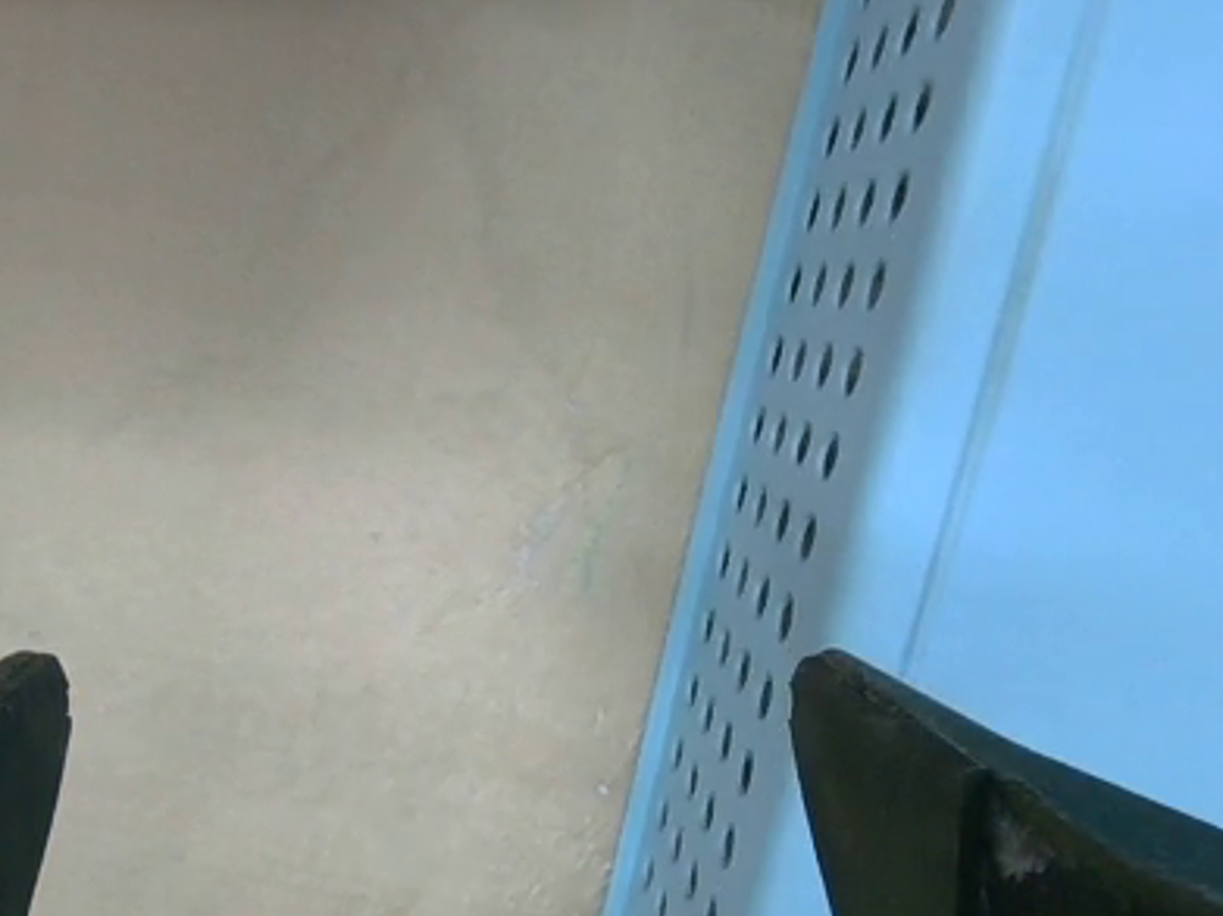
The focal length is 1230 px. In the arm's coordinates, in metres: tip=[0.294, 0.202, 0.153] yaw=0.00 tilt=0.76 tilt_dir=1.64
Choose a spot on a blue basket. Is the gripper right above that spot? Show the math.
Blue basket: pixel (1065, 454)
Going straight down, the gripper lands at: (473, 537)
Error right in the picture ≈ 0.091 m
Error up in the picture ≈ 0.024 m
Picture right, in the arm's axes = (cos(yaw), sin(yaw)) = (cos(0.00), sin(0.00)) = (1.000, 0.000)
Picture up, in the arm's axes = (-sin(yaw), cos(yaw)) = (0.000, 1.000)
Move = error right * picture right + error up * picture up = 0.091 * (1.000, 0.000) + 0.024 * (0.000, 1.000) = (0.091, 0.024) m
Target = tip + move = (0.294, 0.202) + (0.091, 0.024) = (0.385, 0.226) m
Length of the move = sqrt(0.091^2 + 0.024^2) = 0.094 m
Lined up (within 0.02 m)? 0.094 >= 0.02, so no
